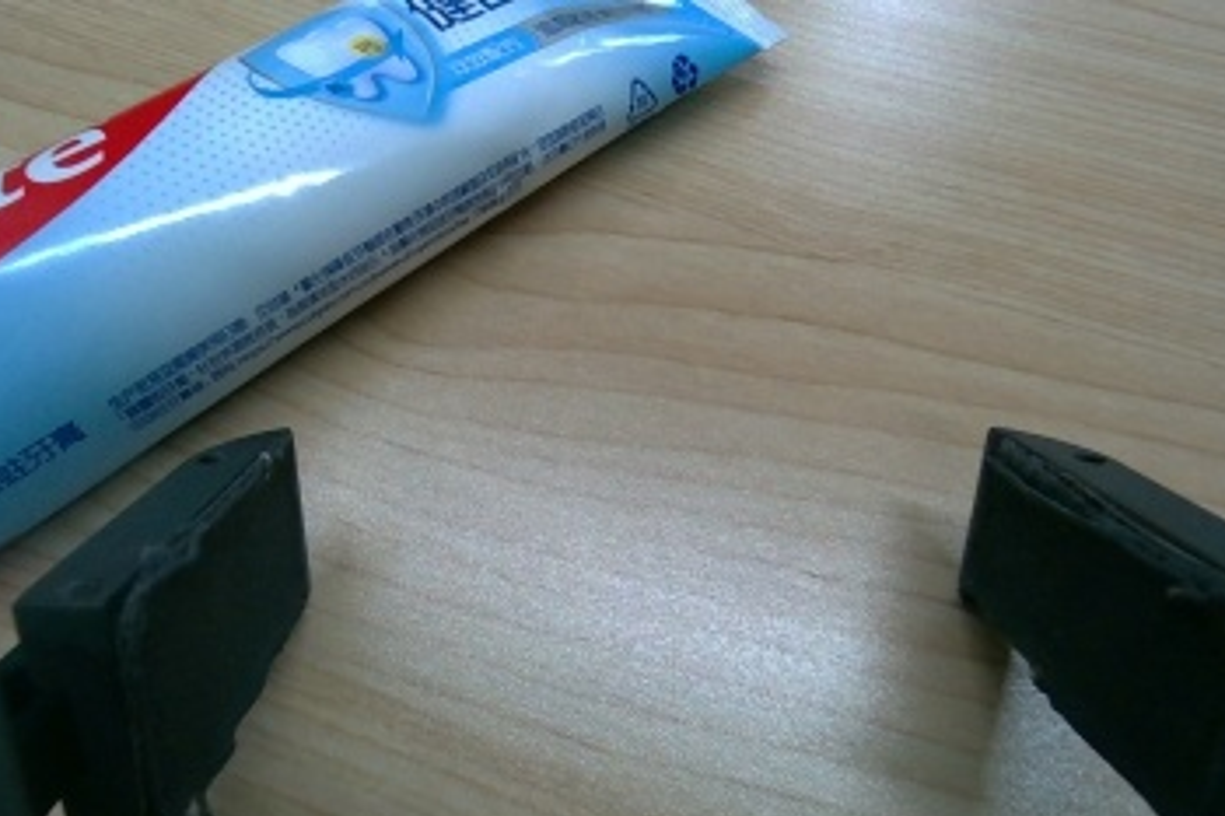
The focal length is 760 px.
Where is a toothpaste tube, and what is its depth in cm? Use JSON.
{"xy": [68, 306], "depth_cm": 8.8}
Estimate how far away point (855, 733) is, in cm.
9.4
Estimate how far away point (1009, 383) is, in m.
0.116
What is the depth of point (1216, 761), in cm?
5.8
